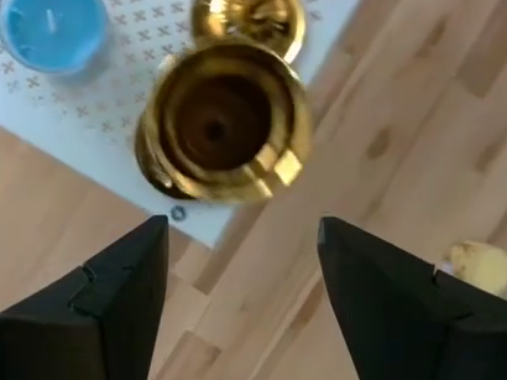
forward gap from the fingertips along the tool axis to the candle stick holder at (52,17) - 11.1 cm
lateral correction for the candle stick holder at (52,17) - left
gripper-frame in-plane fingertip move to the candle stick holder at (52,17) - left: 8.6 cm / up: 5.9 cm
